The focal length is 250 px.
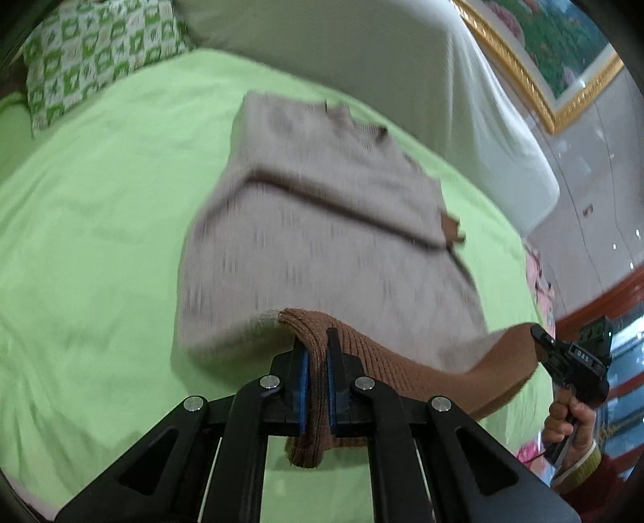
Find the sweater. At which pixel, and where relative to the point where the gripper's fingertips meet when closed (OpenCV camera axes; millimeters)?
(322,241), offset (4, -67, 173)

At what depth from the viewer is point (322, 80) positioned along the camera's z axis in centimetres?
43.0

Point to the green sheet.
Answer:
(93, 241)

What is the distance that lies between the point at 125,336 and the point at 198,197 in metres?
0.161

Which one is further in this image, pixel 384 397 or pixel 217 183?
pixel 217 183

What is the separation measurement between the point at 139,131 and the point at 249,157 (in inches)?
5.90

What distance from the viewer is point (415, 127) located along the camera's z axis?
0.489 m

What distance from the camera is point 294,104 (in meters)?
0.366

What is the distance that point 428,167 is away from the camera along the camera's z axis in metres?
0.493

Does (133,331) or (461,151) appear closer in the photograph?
(133,331)

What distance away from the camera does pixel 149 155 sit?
202 millimetres

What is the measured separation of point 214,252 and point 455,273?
381mm

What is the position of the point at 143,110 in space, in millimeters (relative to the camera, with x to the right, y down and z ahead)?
(-229, -205, 211)

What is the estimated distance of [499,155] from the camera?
54.8 centimetres

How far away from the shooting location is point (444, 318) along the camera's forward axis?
33.1 cm

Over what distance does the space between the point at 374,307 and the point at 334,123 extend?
1.120 feet

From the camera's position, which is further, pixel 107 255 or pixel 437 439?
pixel 107 255

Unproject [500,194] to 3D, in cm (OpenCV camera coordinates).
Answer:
(64.0, -26.1, 67.7)

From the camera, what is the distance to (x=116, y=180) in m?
0.175
